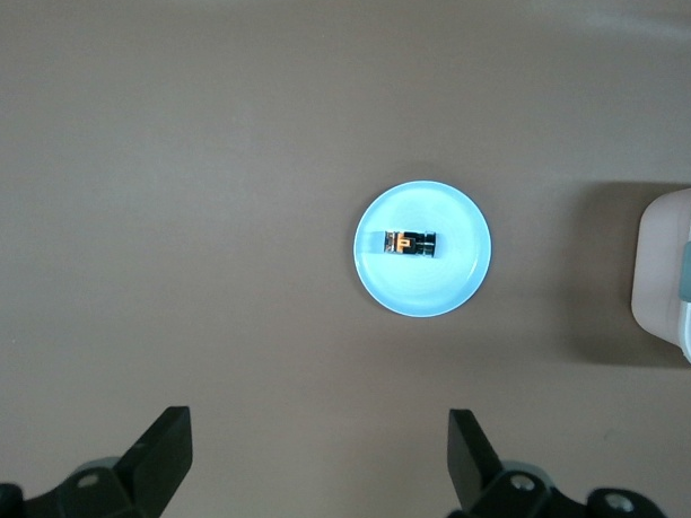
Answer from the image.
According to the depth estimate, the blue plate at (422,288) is 61.1 cm from the camera.
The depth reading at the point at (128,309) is 62.8 cm.
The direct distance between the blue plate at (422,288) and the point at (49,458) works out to 61.1 cm.
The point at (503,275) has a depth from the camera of 61.2 cm.
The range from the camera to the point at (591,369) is 61.6 cm.
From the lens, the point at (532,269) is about 61.0 cm away.
